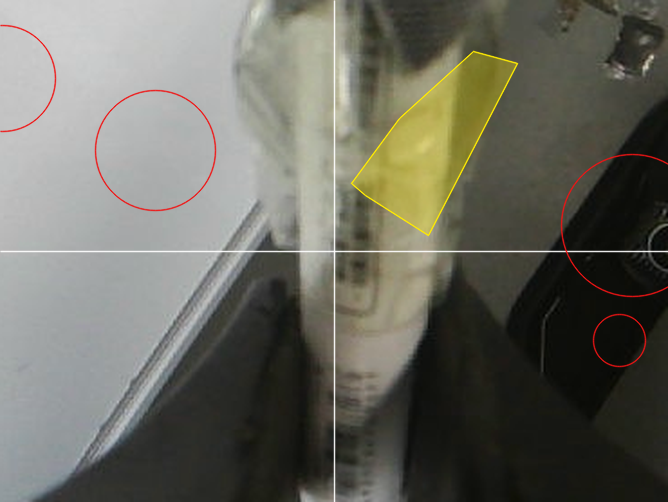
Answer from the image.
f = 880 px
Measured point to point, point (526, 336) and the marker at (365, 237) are 917mm apart.
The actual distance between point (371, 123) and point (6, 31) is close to 210mm.
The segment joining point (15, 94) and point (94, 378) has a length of 138mm.
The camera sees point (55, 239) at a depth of 320mm.
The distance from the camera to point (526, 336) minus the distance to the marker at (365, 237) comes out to 888mm.
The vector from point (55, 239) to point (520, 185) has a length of 782mm.
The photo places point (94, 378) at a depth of 374mm.
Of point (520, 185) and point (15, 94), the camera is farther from point (520, 185).
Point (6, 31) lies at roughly 264mm from the camera.
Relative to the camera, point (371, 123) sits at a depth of 88mm.
